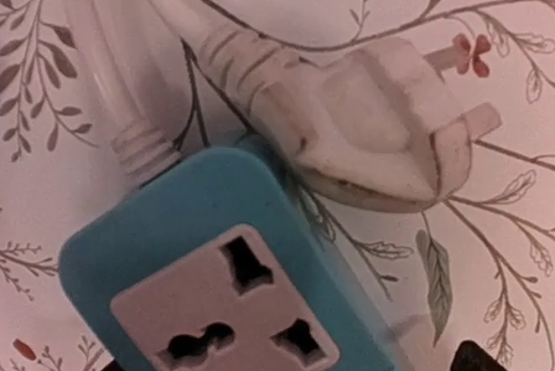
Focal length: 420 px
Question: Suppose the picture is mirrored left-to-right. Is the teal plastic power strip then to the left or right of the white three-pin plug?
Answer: right

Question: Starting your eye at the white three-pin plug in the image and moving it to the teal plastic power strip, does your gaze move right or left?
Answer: left

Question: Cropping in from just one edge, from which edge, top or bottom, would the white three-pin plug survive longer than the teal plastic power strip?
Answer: bottom

